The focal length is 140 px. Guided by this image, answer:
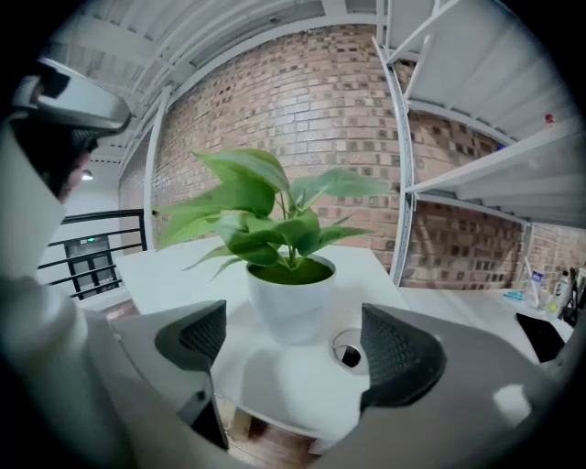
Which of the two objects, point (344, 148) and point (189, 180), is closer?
point (344, 148)

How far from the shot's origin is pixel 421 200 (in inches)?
16.09

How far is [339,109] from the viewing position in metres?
0.505

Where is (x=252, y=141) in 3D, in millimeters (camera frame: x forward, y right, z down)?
(681, -242, -528)

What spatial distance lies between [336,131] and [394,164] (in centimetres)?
29.4

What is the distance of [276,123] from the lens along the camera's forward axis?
0.619 meters

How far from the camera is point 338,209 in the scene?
0.582 metres

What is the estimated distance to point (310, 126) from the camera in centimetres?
56.5

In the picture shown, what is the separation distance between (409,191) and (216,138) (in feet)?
3.753

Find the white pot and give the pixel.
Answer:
(291, 299)

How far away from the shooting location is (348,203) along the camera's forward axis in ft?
1.852

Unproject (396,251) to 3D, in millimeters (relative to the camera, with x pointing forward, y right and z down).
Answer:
(483, 407, 69)

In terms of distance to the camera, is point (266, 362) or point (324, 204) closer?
point (266, 362)

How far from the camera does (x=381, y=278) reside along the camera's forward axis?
0.292 metres

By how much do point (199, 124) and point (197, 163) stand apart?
14.70 inches

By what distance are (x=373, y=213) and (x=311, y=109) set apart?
1.933ft

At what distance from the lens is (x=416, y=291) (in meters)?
0.469

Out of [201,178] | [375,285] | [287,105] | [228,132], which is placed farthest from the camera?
[201,178]
